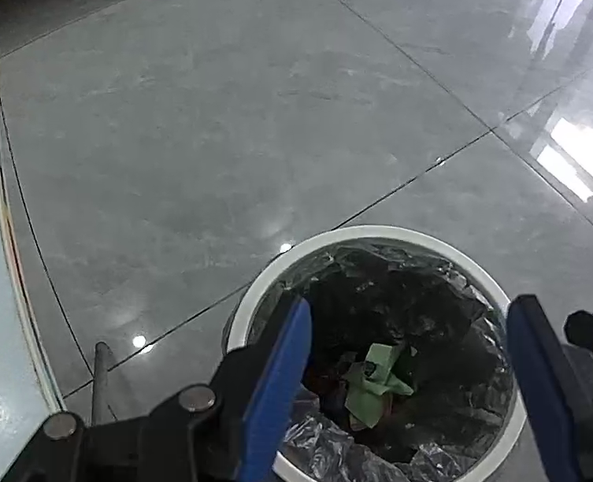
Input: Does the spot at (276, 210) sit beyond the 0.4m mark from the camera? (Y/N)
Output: Y
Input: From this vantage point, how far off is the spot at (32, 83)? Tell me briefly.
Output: The spot at (32, 83) is at a depth of 0.879m.
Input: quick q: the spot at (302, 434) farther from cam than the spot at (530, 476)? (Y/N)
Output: N
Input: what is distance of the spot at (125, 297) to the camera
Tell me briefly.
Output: From the lens, the spot at (125, 297) is about 0.672m away.
